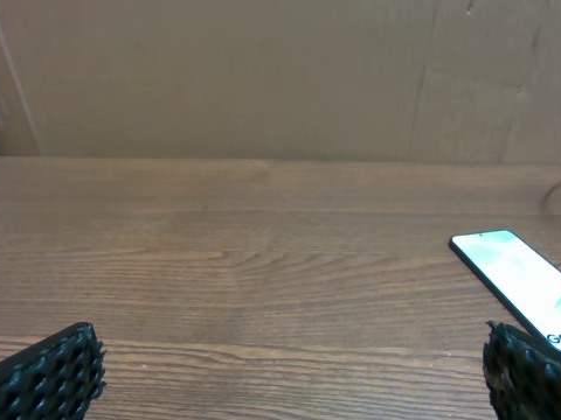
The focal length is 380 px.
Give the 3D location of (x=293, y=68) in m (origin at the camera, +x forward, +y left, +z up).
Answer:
(0.553, -0.020, 0.207)

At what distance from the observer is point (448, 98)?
0.56 meters

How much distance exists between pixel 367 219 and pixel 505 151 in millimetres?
303

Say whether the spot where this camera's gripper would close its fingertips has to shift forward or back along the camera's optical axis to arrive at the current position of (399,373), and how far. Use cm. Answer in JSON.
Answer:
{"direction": "forward", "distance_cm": 18.2}

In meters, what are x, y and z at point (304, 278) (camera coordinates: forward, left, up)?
(0.371, -0.023, -0.067)

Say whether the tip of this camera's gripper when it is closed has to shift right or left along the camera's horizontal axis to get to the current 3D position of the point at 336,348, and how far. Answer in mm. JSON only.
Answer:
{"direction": "right", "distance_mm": 44}

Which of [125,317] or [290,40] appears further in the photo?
[290,40]

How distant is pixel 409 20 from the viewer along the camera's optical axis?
50.7 centimetres

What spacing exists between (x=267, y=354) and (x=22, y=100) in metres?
0.60

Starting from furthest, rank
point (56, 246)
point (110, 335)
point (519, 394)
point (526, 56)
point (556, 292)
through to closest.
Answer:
1. point (526, 56)
2. point (56, 246)
3. point (556, 292)
4. point (110, 335)
5. point (519, 394)

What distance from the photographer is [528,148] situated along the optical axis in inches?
23.21

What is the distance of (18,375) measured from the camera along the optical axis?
0.07m

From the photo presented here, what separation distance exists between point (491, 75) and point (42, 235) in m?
0.63

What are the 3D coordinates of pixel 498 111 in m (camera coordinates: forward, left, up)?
(0.563, -0.327, 0.148)

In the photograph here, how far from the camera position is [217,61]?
560 mm

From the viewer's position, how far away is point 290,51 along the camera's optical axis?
0.54 meters

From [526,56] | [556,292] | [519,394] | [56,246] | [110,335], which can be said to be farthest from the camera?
[526,56]

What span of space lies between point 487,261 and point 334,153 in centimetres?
30.7

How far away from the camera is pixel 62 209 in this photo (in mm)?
498

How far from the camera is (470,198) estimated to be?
0.50 meters

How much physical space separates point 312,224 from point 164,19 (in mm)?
364

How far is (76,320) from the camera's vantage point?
32.8 cm

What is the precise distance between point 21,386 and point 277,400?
220mm

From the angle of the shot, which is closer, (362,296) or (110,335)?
(110,335)

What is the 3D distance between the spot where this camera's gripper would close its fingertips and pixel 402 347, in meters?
0.24

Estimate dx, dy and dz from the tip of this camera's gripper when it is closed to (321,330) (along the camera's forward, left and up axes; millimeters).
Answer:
(219, -35, -66)

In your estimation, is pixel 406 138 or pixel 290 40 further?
pixel 406 138
